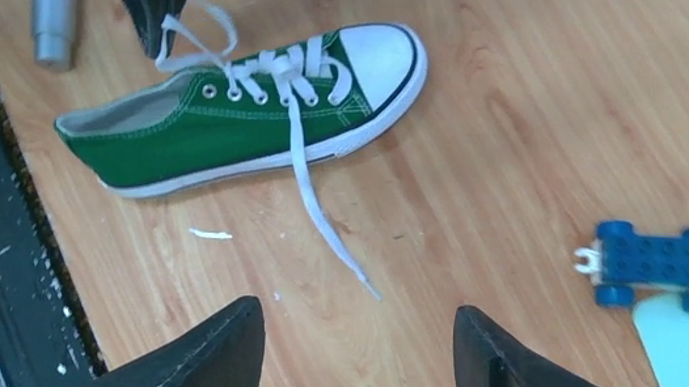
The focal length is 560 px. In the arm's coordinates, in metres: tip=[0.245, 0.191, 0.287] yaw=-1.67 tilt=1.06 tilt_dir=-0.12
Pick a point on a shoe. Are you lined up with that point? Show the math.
Shoe: pixel (274, 110)
Where the gripper would land, going straight down: (360, 334)
Gap right in the picture ≈ -0.061 m
Gap up in the picture ≈ 0.155 m
Picture right, in the arm's axes = (cos(yaw), sin(yaw)) = (cos(-1.67), sin(-1.67)) = (-0.099, -0.995)
Picture up, in the arm's axes = (-sin(yaw), cos(yaw)) = (0.995, -0.099)
Move = gap right * picture right + gap up * picture up = -0.061 * (-0.099, -0.995) + 0.155 * (0.995, -0.099) = (0.160, 0.045) m
Target = tip + move = (0.245, 0.191) + (0.160, 0.045) = (0.405, 0.236) m
Length of the move = sqrt(0.160^2 + 0.045^2) = 0.166 m
Lined up (within 0.02 m)? 0.166 >= 0.02, so no
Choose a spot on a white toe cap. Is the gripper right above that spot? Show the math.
White toe cap: pixel (377, 45)
Where the gripper would land, going straight down: (360, 334)
Gap right in the picture ≈ 0.012 m
Gap up in the picture ≈ 0.210 m
Picture right, in the arm's axes = (cos(yaw), sin(yaw)) = (cos(-1.67), sin(-1.67)) = (-0.099, -0.995)
Picture up, in the arm's axes = (-sin(yaw), cos(yaw)) = (0.995, -0.099)
Move = gap right * picture right + gap up * picture up = 0.012 * (-0.099, -0.995) + 0.210 * (0.995, -0.099) = (0.208, -0.033) m
Target = tip + move = (0.245, 0.191) + (0.208, -0.033) = (0.453, 0.158) m
Length of the move = sqrt(0.208^2 + (-0.033)^2) = 0.211 m
Lined up (within 0.02 m)? 0.211 >= 0.02, so no
